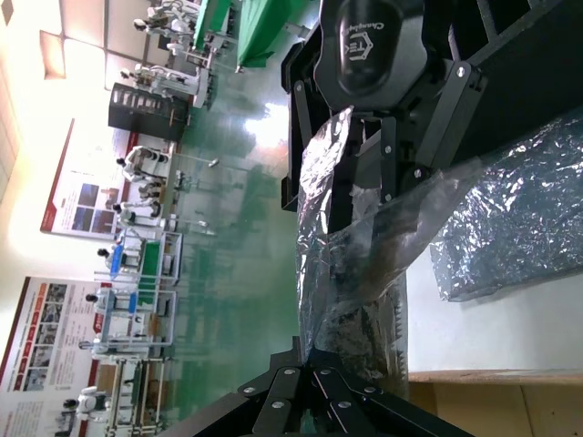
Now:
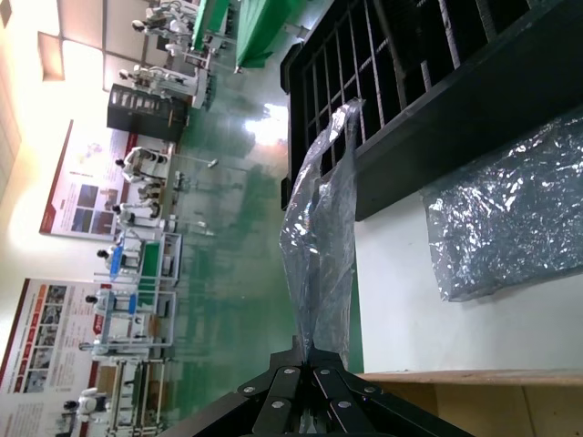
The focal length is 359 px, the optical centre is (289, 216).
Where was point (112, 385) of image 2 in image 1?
[112, 384]
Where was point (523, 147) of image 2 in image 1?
[523, 148]
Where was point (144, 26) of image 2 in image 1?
[146, 25]
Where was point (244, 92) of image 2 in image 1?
[245, 91]
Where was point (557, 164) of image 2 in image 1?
[558, 164]
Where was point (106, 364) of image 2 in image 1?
[105, 363]
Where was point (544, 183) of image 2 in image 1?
[544, 183]
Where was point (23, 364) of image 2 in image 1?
[23, 362]
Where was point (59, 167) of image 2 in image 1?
[60, 165]
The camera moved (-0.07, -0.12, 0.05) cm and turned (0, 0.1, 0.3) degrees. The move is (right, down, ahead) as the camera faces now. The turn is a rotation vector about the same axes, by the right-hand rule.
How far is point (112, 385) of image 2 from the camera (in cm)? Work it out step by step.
Same point in image 1: (112, 384)
Lens distortion: small
With the camera's turn undone = (112, 384) rotated by (0, -0.1, -0.3) degrees = (112, 385)
Shift in x = 112 − 112 = 0 px, too small to triangulate
Estimated depth ≈ 586.5 cm
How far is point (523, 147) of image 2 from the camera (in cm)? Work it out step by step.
Same point in image 1: (523, 148)
Lens distortion: small
With the camera's turn undone = (523, 148) rotated by (0, -0.1, -0.3) degrees = (522, 147)
Shift in x = 522 − 523 = -1 px, too small to triangulate
Estimated depth ≈ 38.7 cm
